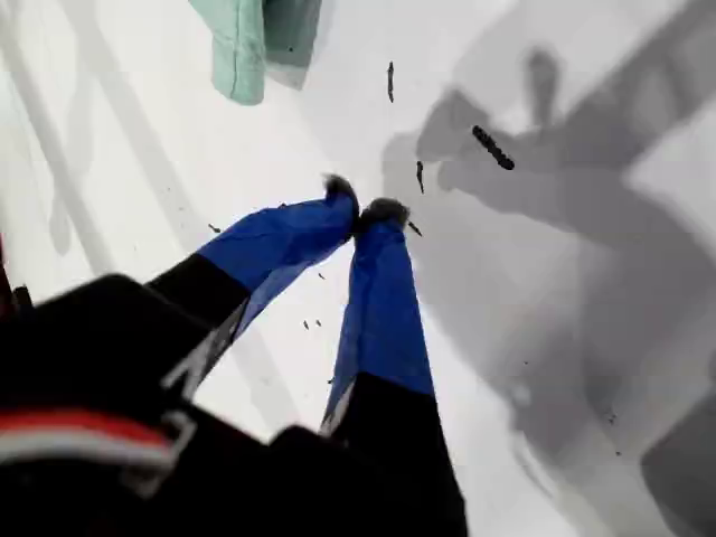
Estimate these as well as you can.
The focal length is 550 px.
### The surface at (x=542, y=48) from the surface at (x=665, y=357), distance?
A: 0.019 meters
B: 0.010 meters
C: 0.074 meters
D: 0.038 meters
C

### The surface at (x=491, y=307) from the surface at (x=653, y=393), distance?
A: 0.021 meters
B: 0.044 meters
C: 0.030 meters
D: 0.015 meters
B

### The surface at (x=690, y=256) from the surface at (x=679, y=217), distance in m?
0.008 meters.

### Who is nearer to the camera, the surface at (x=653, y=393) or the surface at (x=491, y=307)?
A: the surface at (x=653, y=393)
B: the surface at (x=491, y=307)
A

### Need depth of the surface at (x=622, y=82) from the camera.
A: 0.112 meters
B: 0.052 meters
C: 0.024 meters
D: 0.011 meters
A

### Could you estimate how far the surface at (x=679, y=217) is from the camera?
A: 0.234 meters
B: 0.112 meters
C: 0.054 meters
B

